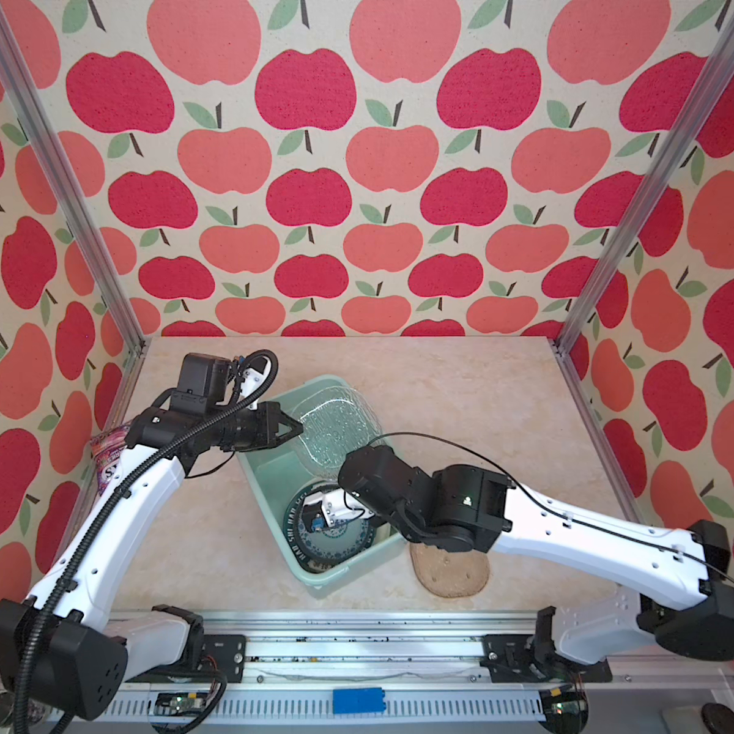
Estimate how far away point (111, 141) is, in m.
0.87
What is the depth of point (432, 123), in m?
0.87
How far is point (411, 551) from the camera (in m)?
0.87
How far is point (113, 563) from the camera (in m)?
0.43
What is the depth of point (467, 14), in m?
0.75
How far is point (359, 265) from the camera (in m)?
1.10
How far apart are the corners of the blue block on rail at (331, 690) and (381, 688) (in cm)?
8.0
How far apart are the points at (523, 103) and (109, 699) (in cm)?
109.3
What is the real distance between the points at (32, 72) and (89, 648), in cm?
92.2
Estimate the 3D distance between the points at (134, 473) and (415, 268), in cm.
84.6
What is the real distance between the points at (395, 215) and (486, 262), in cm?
26.9
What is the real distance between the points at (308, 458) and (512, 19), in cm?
80.6
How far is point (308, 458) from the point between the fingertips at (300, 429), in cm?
5.2
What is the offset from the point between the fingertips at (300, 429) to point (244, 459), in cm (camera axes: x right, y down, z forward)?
-9.9, 5.6, 4.3
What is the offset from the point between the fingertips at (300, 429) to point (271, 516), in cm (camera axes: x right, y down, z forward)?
-4.5, 13.7, -2.3
